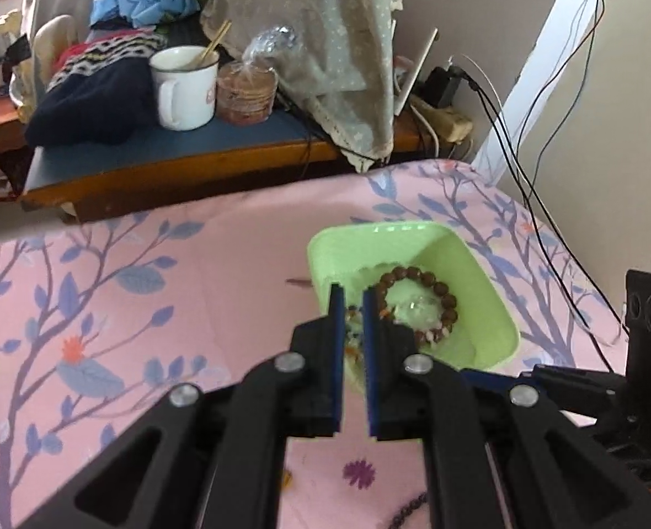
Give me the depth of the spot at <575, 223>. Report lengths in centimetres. The spot at <575, 223> sits about 51.1 cm away.
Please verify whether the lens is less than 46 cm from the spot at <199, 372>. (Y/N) Y
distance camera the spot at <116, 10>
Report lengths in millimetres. 576 mm from the camera.
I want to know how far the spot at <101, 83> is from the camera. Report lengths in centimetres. 28.9 cm.
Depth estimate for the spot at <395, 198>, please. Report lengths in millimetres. Roughly 454 mm.
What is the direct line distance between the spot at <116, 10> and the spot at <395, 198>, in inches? Around 34.2 in.
